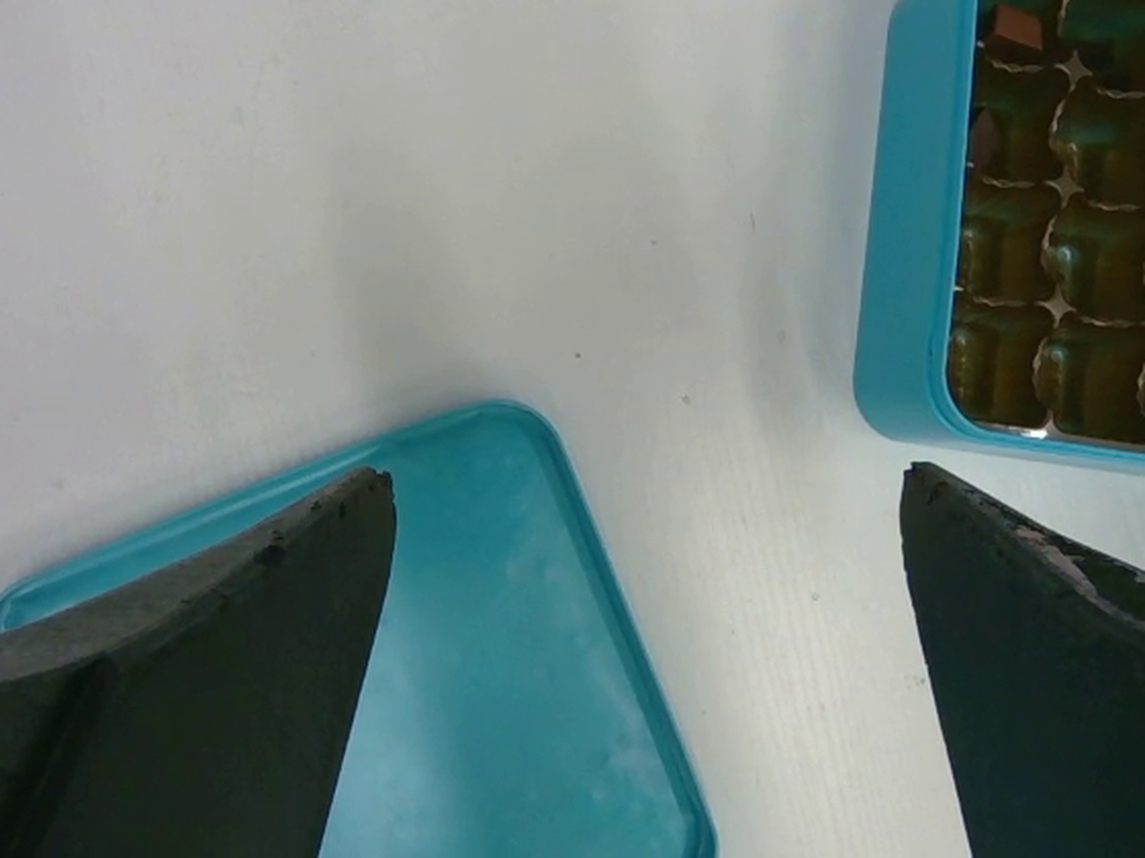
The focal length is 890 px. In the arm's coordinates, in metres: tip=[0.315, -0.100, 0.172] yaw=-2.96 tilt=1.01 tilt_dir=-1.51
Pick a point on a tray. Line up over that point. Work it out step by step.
Tray: pixel (512, 746)
Where the gripper would land: (562, 478)
Error right in the image ≈ -0.016 m
Error up in the image ≈ -0.090 m
Image right, in the arm's axes = (cos(yaw), sin(yaw)) = (cos(-2.96), sin(-2.96)) = (-0.984, -0.181)
Image up, in the arm's axes = (-sin(yaw), cos(yaw)) = (0.181, -0.984)
Move = error right × image right + error up × image up = -0.016 × (-0.984, -0.181) + (-0.090) × (0.181, -0.984) = (-0.001, 0.091) m
New position = tip + move = (0.315, -0.100) + (-0.001, 0.091) = (0.314, -0.009) m
Length of the move = √((-0.001)² + 0.091²) = 0.091 m
Lined up to begin with (within 0.02 m)? 0.091 ≥ 0.02, so no
